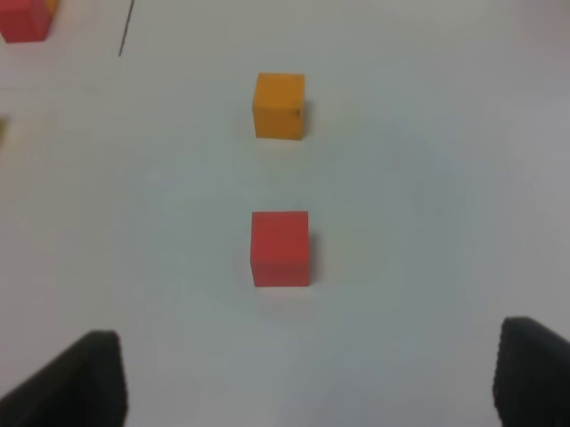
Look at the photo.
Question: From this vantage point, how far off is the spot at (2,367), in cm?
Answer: That's 36.4cm.

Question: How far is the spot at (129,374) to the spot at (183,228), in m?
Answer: I'd say 0.118m.

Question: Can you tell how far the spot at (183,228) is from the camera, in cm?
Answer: The camera is 42.7cm from the spot at (183,228).

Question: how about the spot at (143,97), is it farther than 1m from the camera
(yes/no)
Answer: no

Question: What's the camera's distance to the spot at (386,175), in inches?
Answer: Roughly 17.8in.

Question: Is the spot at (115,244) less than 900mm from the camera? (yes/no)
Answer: yes

